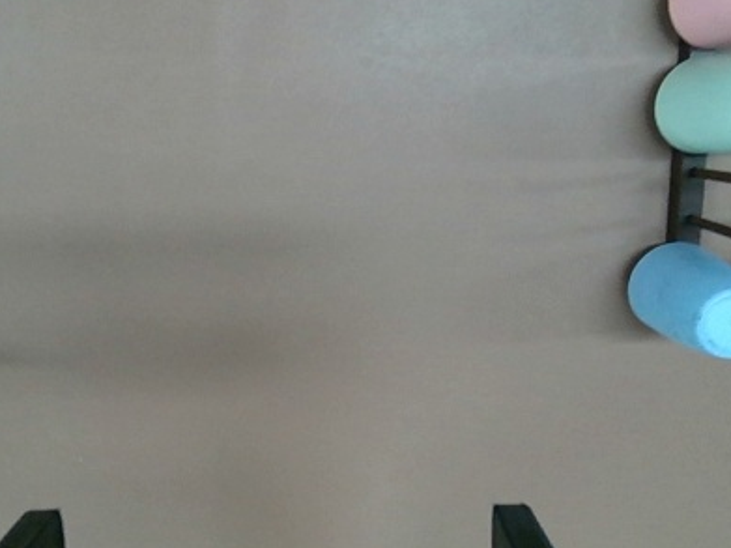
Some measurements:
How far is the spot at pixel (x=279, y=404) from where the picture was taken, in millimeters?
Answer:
Its depth is about 664 mm.
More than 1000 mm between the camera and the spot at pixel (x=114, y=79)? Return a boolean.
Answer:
false
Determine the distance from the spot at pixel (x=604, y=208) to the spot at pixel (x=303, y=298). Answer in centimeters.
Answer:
My estimate is 27.1 cm.
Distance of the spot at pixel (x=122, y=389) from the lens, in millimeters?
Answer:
The spot at pixel (x=122, y=389) sits about 658 mm away.
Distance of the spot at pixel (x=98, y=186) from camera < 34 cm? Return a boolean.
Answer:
false
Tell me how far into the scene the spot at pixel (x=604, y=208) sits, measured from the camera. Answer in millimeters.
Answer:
It's roughly 627 mm from the lens.
